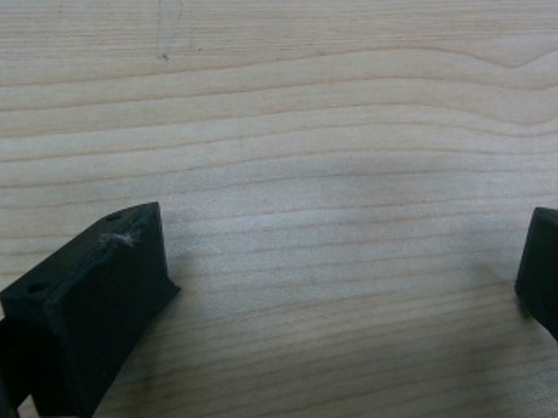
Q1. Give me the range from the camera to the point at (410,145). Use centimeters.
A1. 12 centimeters

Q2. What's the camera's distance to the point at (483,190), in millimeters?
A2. 107 millimeters

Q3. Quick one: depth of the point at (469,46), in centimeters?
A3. 13 centimeters

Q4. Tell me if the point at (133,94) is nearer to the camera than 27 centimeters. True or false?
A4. true

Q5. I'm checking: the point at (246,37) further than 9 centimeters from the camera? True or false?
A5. true

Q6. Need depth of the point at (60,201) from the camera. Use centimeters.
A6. 12 centimeters

